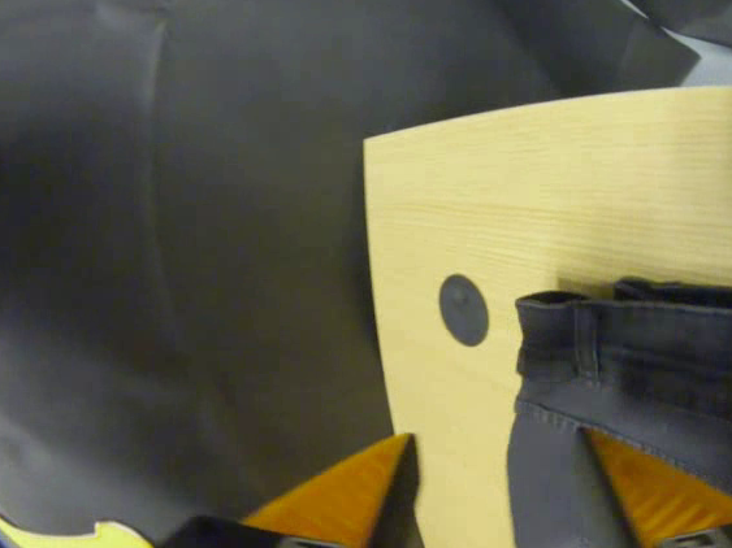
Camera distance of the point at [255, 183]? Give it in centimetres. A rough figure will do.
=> 41
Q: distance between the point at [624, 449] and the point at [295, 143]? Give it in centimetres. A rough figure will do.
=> 42
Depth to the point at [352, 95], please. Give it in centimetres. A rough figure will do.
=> 44
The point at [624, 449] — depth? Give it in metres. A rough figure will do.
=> 0.10
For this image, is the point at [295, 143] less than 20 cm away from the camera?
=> no
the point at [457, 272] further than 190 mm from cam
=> yes
